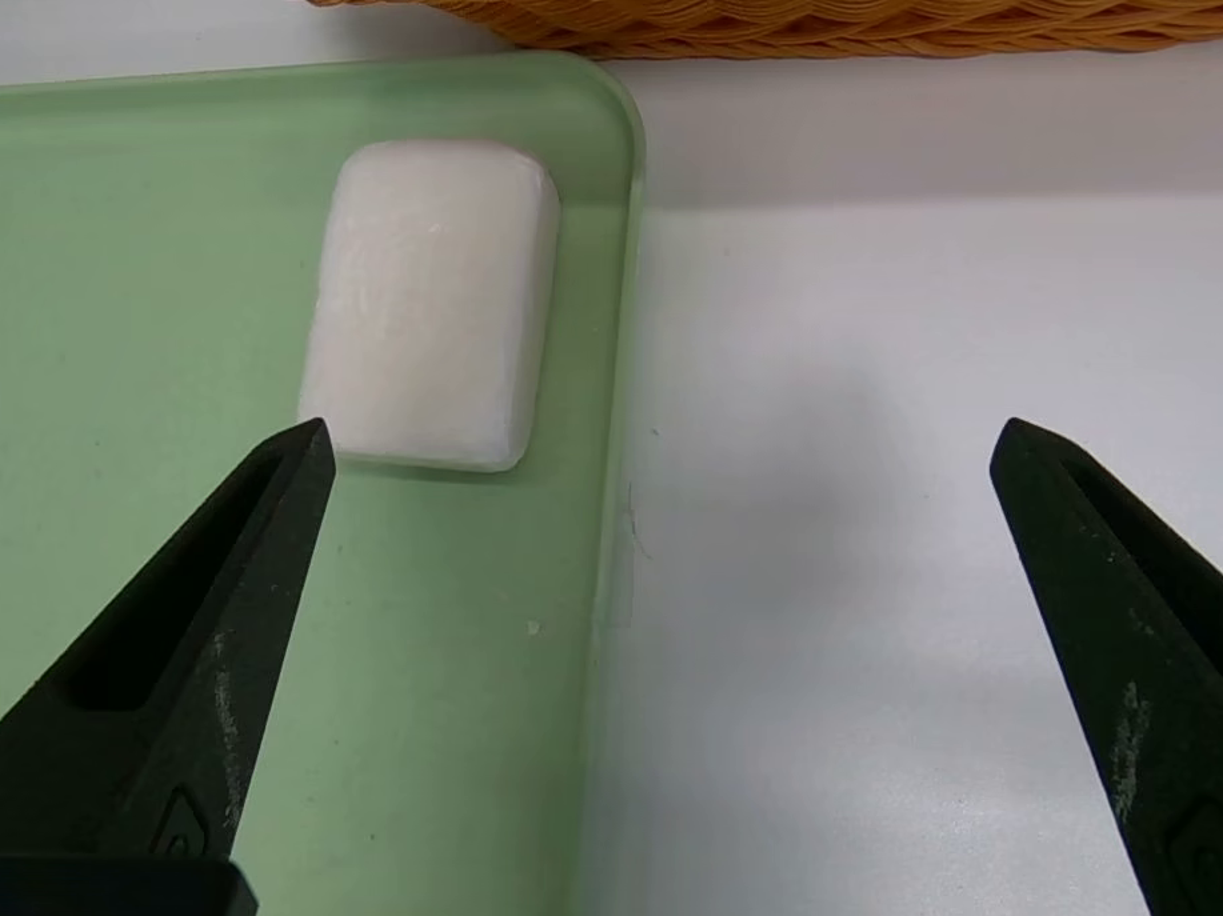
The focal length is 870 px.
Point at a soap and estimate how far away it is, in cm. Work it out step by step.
Location: (430, 306)
Edges: (408, 467), (454, 141)
Size in the image = √((454 - 408)² + (467 - 141)²) = 329 px
True size ≈ 8.6 cm
Depth = focal length · true size / size in the image = 870 · 8.6 / 329 = 22.7 cm
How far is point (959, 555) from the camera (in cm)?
21.4
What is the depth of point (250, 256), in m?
0.275
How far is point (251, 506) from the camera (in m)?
0.106
